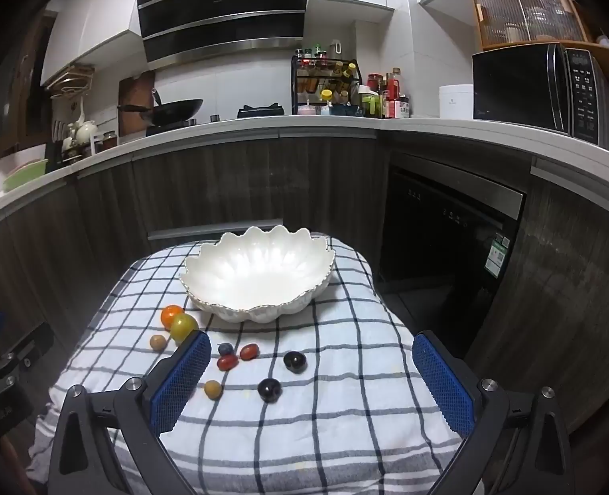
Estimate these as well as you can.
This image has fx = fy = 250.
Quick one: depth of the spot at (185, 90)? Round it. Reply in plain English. 109 cm, roughly.
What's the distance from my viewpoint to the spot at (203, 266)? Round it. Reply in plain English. It's 47 cm away.
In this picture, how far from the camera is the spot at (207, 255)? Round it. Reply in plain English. About 49 cm.
